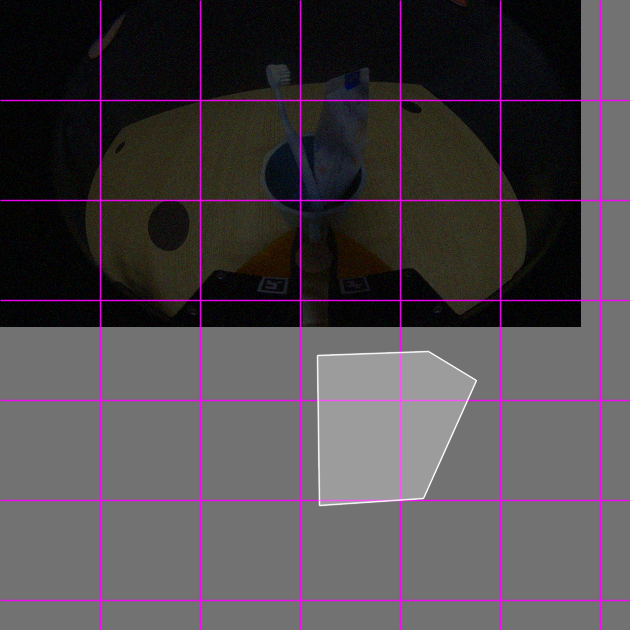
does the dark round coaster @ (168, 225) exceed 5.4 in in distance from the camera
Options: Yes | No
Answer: Yes
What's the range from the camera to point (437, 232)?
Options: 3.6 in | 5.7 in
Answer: 5.7 in
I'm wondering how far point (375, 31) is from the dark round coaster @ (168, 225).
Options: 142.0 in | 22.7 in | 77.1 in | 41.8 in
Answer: 22.7 in
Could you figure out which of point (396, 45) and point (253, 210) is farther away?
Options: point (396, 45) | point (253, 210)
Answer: point (396, 45)
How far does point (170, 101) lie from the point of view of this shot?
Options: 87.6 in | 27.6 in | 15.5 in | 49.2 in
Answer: 15.5 in
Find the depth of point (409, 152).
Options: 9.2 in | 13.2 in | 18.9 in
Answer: 9.2 in
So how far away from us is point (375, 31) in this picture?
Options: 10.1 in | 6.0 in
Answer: 10.1 in
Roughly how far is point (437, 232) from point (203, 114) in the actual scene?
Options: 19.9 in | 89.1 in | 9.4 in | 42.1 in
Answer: 19.9 in
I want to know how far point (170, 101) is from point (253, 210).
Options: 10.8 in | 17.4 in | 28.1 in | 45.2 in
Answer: 17.4 in
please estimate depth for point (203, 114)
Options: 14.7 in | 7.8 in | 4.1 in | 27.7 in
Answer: 14.7 in
